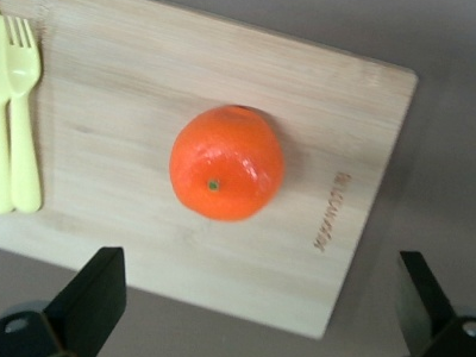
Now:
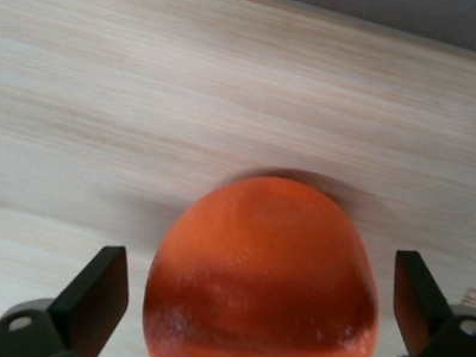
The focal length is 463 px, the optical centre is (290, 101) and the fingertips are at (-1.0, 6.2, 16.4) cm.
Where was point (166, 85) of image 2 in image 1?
[180, 62]
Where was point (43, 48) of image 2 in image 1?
[120, 44]
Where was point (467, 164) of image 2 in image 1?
[328, 101]
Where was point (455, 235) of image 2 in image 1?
[327, 140]
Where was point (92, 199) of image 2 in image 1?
[138, 126]
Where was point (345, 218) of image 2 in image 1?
[266, 125]
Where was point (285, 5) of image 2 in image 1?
[237, 23]
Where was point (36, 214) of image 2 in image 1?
[107, 136]
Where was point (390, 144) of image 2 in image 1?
[290, 91]
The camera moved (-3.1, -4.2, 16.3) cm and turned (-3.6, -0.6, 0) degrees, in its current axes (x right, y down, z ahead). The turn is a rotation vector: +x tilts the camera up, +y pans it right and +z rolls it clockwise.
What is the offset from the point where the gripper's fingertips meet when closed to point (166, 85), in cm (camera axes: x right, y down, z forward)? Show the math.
Match in image 1: (180, 62)
Lens distortion: small
Without the rotation = (180, 62) rotated by (3.6, 0.6, 0) degrees = (184, 33)
Shift in y = 33 − 85 = -52 px
Pixels from centre = 33 − 101 = -68 px
Depth = (focal length × move down − pixels from centre × move ahead) ÷ shift = (463 × (-4.2) − (-68) × 16.3) ÷ (-52) = (-1944.6 − (-1108.4)) ÷ (-52) = -836.2 ÷ (-52) = 16.1 cm
Right of the camera = (x − centre x) × depth ÷ focal length = (166 − 290) × 16.1 ÷ 463 = -4.3 cm
Down from the camera = (y − centre y) × depth ÷ focal length = (85 − 101) × 16.1 ÷ 463 = -0.6 cm
From the fingertips = (right, down, depth) − fingertips = (-4.3, -0.6, 16.1) − (-1.0, 6.2, 16.4) = (-3.3, -6.8, -0.3) cm
Would closing now pinch that exact spot? no
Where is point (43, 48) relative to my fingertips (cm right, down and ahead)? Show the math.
Match in image 1: (120, 44)
Lens distortion: small
Without the rotation = (120, 44) rotated by (3.6, 0.6, 0) degrees = (124, 14)
Shift in x = 124 − 43 = 81 px
Pixels from centre = 124 − 290 = -166 px
Depth = (focal length × move right − pixels from centre × move ahead) ÷ shift = (463 × (-3.1) − (-166) × 16.3) ÷ 81 = (-1435.3 − (-2705.8)) ÷ 81 = 1270.5 ÷ 81 = 15.7 cm
Right of the camera = (x − centre x) × depth ÷ focal length = (43 − 290) × 15.7 ÷ 463 = -8.4 cm
Down from the camera = (y − centre y) × depth ÷ focal length = (48 − 101) × 15.7 ÷ 463 = -1.8 cm
From the fingertips = (right, down, depth) − fingertips = (-8.4, -1.8, 15.7) − (-1.0, 6.2, 16.4) = (-7.4, -8.0, -0.7) cm
Would closing now pinch that exact spot? no
